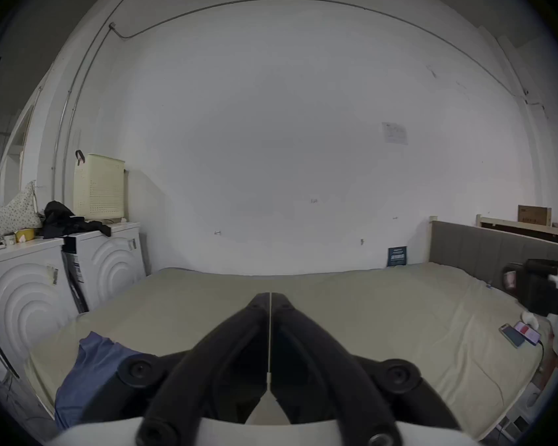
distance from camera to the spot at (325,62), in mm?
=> 1052 mm
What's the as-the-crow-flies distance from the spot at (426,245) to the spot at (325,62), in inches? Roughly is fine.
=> 64 in
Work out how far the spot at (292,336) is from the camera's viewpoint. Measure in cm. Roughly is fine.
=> 7 cm
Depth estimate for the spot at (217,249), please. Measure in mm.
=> 1214 mm
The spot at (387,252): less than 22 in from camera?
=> no
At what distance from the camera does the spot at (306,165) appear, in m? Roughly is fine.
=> 1.15 m
